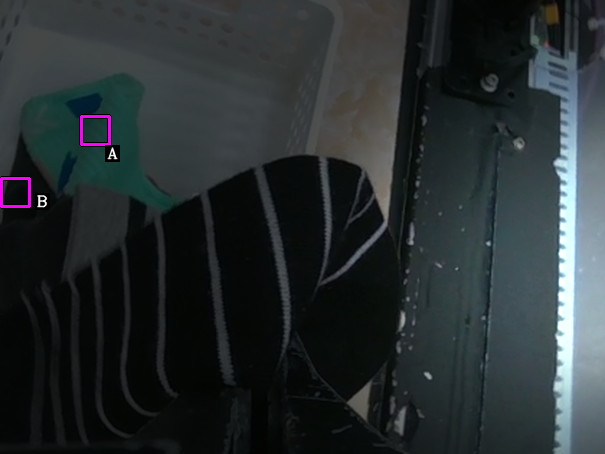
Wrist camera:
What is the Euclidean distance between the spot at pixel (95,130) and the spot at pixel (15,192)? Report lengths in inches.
2.6 inches

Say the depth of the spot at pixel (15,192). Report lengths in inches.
13.9 inches

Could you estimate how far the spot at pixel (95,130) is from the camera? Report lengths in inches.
13.2 inches

